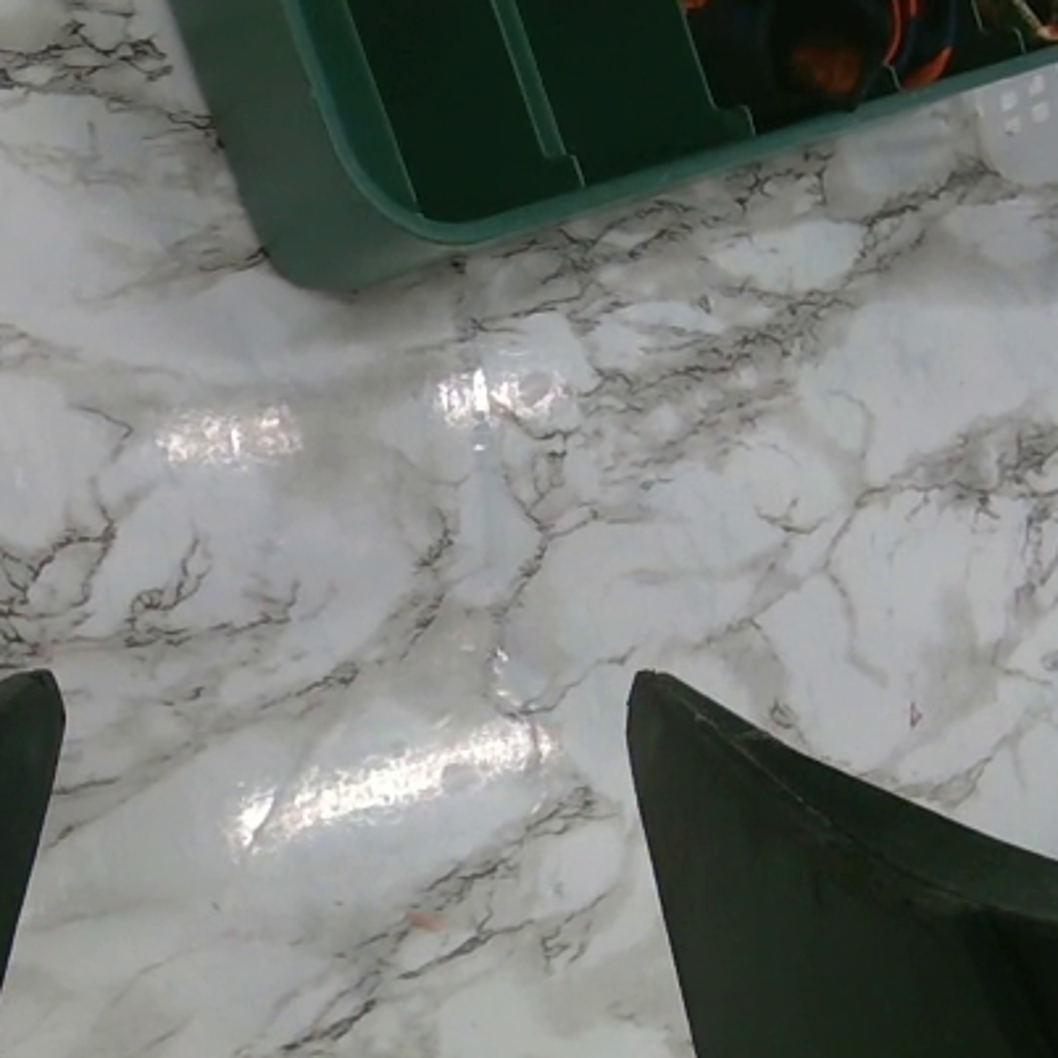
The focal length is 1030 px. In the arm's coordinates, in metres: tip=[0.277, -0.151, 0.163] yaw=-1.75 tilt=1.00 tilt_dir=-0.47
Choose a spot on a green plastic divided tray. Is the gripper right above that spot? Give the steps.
Green plastic divided tray: at (430, 93)
Going straight down, the gripper lands at: (143, 667)
Gap right in the image ~ 0.067 m
Gap up in the image ~ 0.153 m
Image right, in the arm's axes = (cos(yaw), sin(yaw)) = (cos(-1.75), sin(-1.75)) = (-0.178, -0.984)
Image up, in the arm's axes = (-sin(yaw), cos(yaw)) = (0.984, -0.178)
Move = gap right * image right + gap up * image up = 0.067 * (-0.178, -0.984) + 0.153 * (0.984, -0.178) = (0.139, -0.093) m
Target = tip + move = (0.277, -0.151) + (0.139, -0.093) = (0.416, -0.244) m
Length of the move = sqrt(0.139**2 + (-0.093)**2) = 0.167 m
Lined up (within 0.02 m)? 0.167 >= 0.02, so no
